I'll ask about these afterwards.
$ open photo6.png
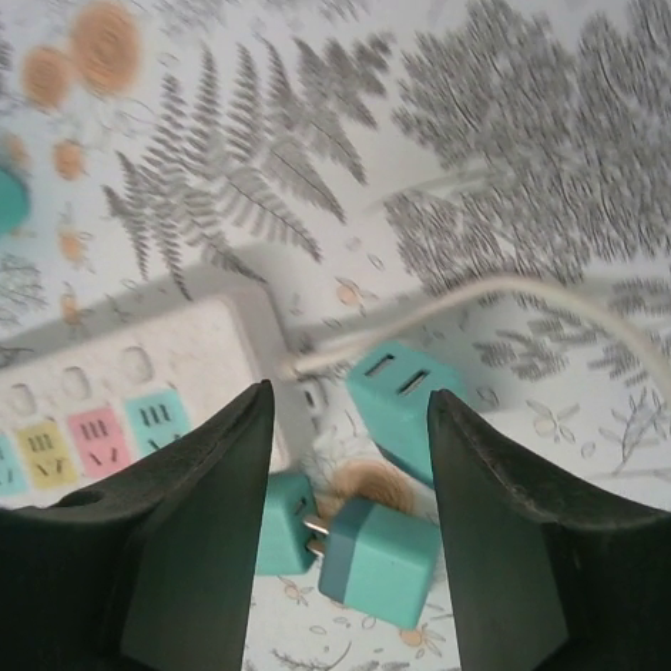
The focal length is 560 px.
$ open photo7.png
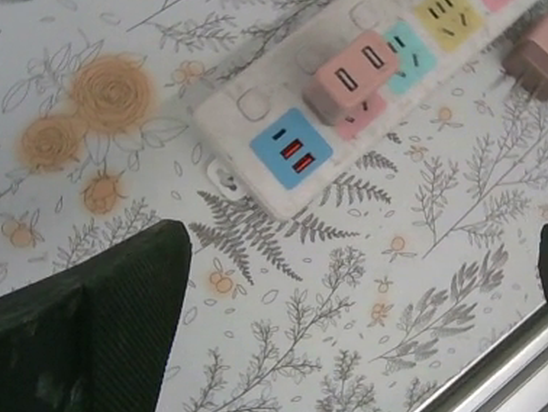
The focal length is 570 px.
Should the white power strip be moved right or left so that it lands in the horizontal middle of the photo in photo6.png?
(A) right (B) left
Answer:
A
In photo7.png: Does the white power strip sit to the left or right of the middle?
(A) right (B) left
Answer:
A
